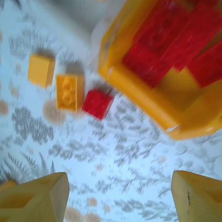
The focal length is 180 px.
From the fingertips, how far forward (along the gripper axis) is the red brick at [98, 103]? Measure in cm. 14.7
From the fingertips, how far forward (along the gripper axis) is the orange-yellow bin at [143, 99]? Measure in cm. 10.8
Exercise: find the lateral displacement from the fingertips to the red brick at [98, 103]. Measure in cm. left by 2.5
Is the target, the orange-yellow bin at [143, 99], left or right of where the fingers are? right
